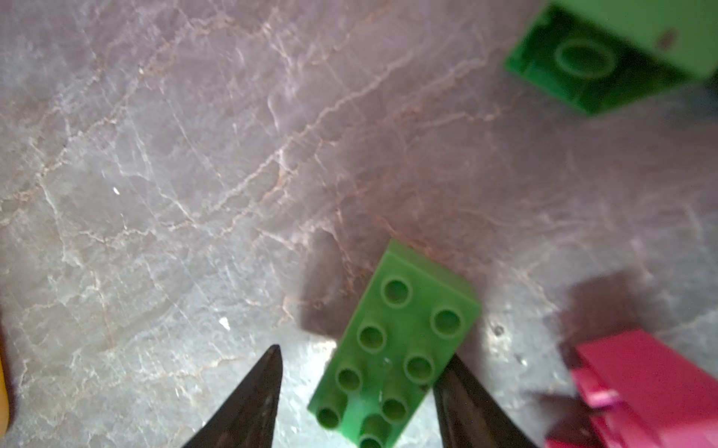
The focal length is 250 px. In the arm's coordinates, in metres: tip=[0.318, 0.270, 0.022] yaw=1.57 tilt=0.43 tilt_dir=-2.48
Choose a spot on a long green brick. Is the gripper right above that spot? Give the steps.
Long green brick: at (412, 310)
Where the gripper would land: (351, 360)
Gap right in the image ≈ 0.022 m
Gap up in the image ≈ 0.026 m
Image right, in the arm's axes = (cos(yaw), sin(yaw)) = (cos(1.57), sin(1.57)) = (0.001, 1.000)
Image up, in the arm's axes = (-sin(yaw), cos(yaw)) = (-1.000, 0.001)
Move = gap right × image right + gap up × image up = 0.022 × (0.001, 1.000) + 0.026 × (-1.000, 0.001) = (-0.026, 0.022) m
New position = tip + move = (0.318, 0.270) + (-0.026, 0.022) = (0.292, 0.292) m
Distance to move = √((-0.026)² + 0.022²) = 0.034 m
Lined up (within 0.02 m)? 0.034 ≥ 0.02, so no
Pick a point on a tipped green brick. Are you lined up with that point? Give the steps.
Tipped green brick: at (606, 58)
Where the gripper would land: (351, 360)
Gap right in the image ≈ 0.065 m
Gap up in the image ≈ 0.088 m
Image right, in the arm's axes = (cos(yaw), sin(yaw)) = (cos(1.57), sin(1.57)) = (0.001, 1.000)
Image up, in the arm's axes = (-sin(yaw), cos(yaw)) = (-1.000, 0.001)
Move = gap right × image right + gap up × image up = 0.065 × (0.001, 1.000) + 0.088 × (-1.000, 0.001) = (-0.088, 0.065) m
New position = tip + move = (0.318, 0.270) + (-0.088, 0.065) = (0.230, 0.335) m
Distance to move = √((-0.088)² + 0.065²) = 0.109 m
Lined up (within 0.02 m)? 0.109 ≥ 0.02, so no
